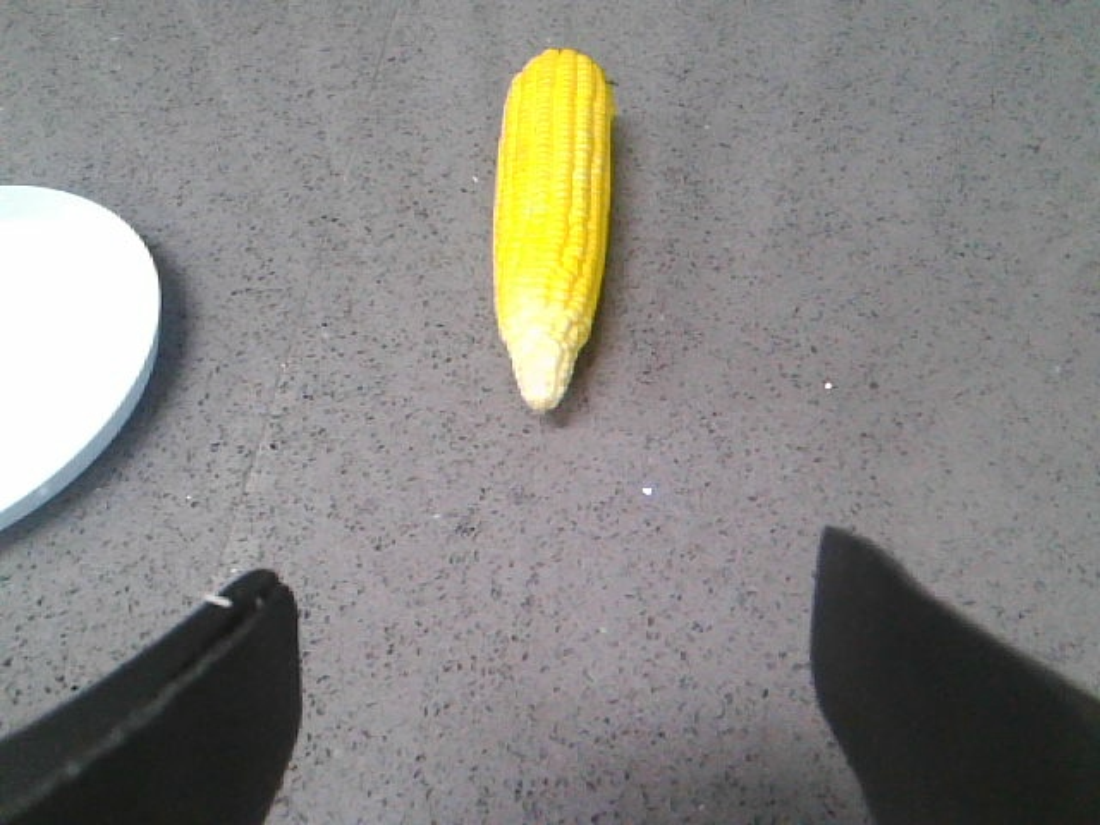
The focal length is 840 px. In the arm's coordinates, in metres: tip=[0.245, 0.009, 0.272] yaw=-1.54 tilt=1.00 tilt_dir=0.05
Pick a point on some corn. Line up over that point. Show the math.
Corn: at (552, 210)
Where the gripper would land: below the image
Error right in the image: about -0.004 m
Error up in the image: about 0.212 m
Image right, in the arm's axes = (cos(yaw), sin(yaw)) = (cos(-1.54), sin(-1.54)) = (0.031, -1.000)
Image up, in the arm's axes = (-sin(yaw), cos(yaw)) = (1.000, 0.031)
Move = error right * image right + error up * image up = -0.004 * (0.031, -1.000) + 0.212 * (1.000, 0.031) = (0.212, 0.011) m
Goal = tip + move = (0.245, 0.009) + (0.212, 0.011) = (0.457, 0.020) m
Length of the move = sqrt(0.212^2 + 0.011^2) = 0.212 m
Lined up already (within 0.02 m)? 0.212 >= 0.02, so no
